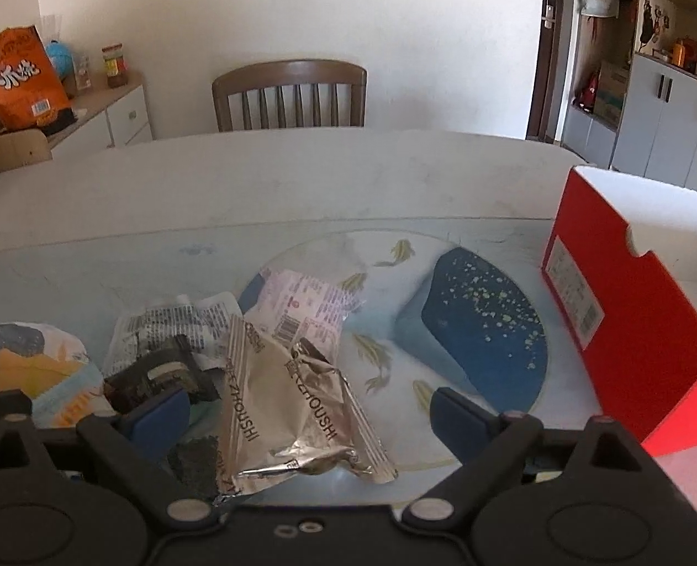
Of pixel (608, 404) and pixel (165, 65), the camera is closer to pixel (608, 404).
Of pixel (193, 37) and pixel (565, 166), the camera is closer to pixel (565, 166).
Of pixel (126, 467) and pixel (47, 305), the camera is closer to pixel (126, 467).
Pixel (455, 540) appears at a camera distance of 1.9in.
Measured in 3D, the distance from pixel (565, 166) to pixel (193, 37) is 42.0in.
